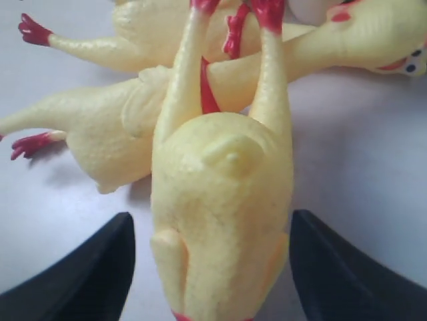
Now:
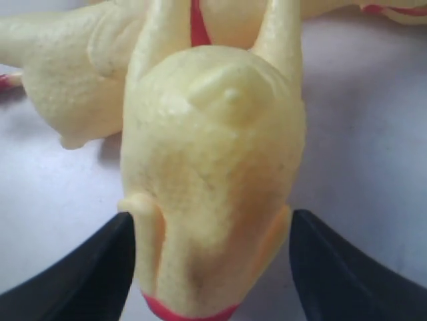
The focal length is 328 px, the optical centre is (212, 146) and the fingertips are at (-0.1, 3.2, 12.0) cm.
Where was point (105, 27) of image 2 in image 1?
[134, 99]
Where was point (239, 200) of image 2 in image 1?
[243, 233]
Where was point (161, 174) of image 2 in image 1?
[183, 215]
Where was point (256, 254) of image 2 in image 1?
[262, 275]
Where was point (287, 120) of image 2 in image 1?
[275, 170]
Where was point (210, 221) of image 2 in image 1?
[223, 250]
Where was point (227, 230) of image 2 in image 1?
[237, 256]
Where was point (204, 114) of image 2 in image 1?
[214, 171]
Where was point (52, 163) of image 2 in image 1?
[89, 206]
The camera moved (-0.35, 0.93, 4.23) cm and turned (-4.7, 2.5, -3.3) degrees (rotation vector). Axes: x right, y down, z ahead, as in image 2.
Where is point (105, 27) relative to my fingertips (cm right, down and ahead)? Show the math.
In image 1: (134, 99)
Lens distortion: small
With the camera's turn undone = (134, 99) rotated by (4.7, -2.5, 3.3) degrees = (121, 65)
Disparity in y = 65 - 27 = 38 px
Pixels from centre = 65 - 146 = -81 px
Depth = (focal length * move down - pixels from centre * move ahead) / disparity = (328 * 0.93 - (-81) * 4.23) / 38 = (305.04 - (-342.63)) / 38 = 647.67 / 38 = 17.0 cm
Right of the camera = (x - centre x) * depth / focal length = (105 - 212) * 17.0 / 328 = -5.5 cm
Down from the camera = (y - centre y) * depth / focal length = (27 - 146) * 17.0 / 328 = -6.2 cm
From the fingertips = (right, down, depth) - fingertips = (-5.5, -6.2, 17.0) - (-0.1, 3.2, 12.0) = (-5.4, -9.4, 5.0) cm
Between the fingers? no
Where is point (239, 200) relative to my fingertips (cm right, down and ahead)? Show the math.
In image 1: (243, 233)
Lens distortion: small
With the camera's turn undone = (243, 233) rotated by (4.7, -2.5, 3.3) degrees = (224, 206)
Disparity in x = 224 - 239 = -15 px
Pixels from centre = 224 - 212 = 12 px
Depth = (focal length * move right - pixels from centre * move ahead) / disparity = (328 * (-0.35) - 12 * 4.23) / (-15) = (-114.8 - 50.76) / (-15) = -165.56 / (-15) = 11.0 cm
Right of the camera = (x - centre x) * depth / focal length = (239 - 212) * 11.0 / 328 = 0.9 cm
Down from the camera = (y - centre y) * depth / focal length = (200 - 146) * 11.0 / 328 = 1.8 cm
From the fingertips = (right, down, depth) - fingertips = (0.9, 1.8, 11.0) - (-0.1, 3.2, 12.0) = (1.0, -1.4, -1.0) cm
Between the fingers? maybe
